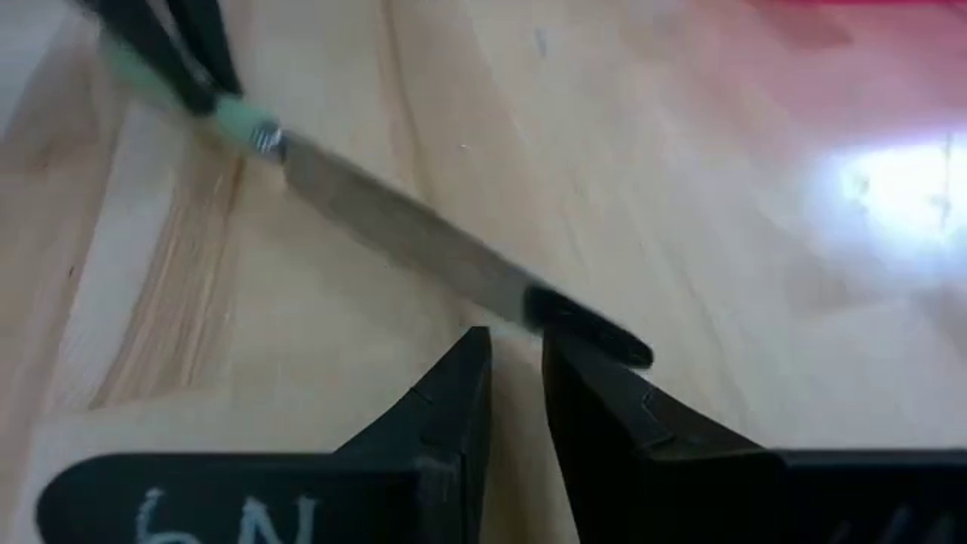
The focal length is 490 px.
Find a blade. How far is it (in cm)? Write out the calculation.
Location: (401, 227)
Edges: (448, 285), (474, 239)
Size in the image = sqrt((474 - 448)^2 + (285 - 239)^2) = 53 px
True size: about 1.5 cm
Distance = focal length * true size / size in the image = 490 * 1.5 / 53 = 13.9 cm
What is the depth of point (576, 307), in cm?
11.8
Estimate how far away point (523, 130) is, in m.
0.16
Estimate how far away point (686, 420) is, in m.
0.07
